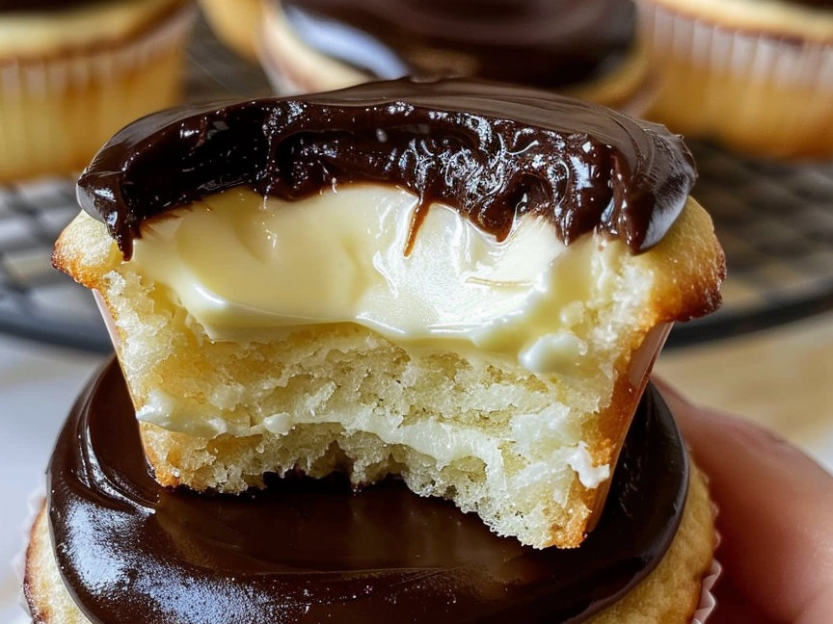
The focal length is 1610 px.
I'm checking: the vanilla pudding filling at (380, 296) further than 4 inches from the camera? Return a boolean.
True
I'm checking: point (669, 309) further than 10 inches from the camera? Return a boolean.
False
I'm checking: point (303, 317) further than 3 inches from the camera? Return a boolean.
True
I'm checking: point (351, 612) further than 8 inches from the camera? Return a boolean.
False
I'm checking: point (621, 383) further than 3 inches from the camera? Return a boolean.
True
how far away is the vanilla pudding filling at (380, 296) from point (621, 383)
Approx. 2.6 centimetres
